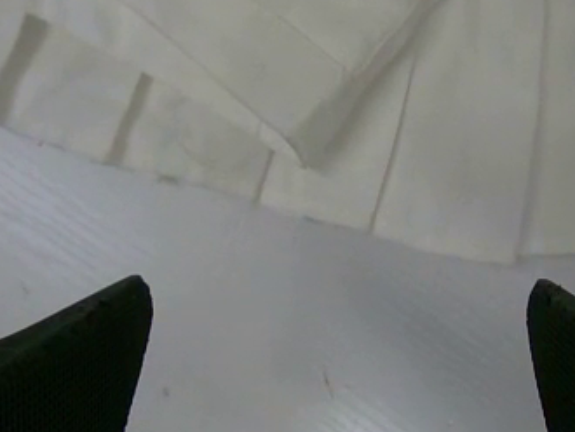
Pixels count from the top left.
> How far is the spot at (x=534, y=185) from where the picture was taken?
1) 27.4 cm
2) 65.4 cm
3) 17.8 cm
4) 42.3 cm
1)
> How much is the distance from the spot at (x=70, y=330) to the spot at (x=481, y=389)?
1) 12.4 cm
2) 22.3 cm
2)
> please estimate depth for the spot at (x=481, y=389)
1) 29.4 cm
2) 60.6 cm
1)
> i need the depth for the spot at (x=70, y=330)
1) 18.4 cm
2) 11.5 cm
2)
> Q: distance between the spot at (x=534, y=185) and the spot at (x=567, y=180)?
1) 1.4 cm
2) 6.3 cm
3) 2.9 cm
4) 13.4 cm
1)
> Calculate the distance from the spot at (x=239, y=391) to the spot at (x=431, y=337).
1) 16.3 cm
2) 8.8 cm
2)
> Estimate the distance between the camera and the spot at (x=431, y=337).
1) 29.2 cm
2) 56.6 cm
1)
